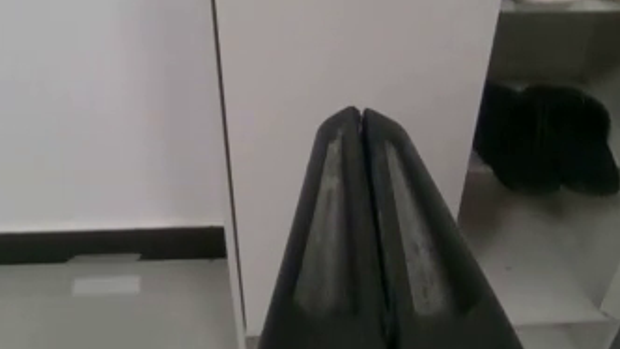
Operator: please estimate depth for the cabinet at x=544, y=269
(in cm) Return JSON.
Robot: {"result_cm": 89.9}
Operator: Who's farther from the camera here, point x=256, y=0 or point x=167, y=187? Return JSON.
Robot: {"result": "point x=167, y=187"}
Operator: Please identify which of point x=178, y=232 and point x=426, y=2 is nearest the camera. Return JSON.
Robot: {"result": "point x=426, y=2"}
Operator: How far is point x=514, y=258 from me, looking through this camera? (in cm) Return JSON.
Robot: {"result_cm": 91.3}
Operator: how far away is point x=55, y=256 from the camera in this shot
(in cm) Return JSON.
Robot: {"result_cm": 104.4}
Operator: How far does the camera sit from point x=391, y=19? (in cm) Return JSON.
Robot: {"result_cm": 54.6}
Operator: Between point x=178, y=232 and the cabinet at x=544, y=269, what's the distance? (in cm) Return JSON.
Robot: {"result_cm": 58.7}
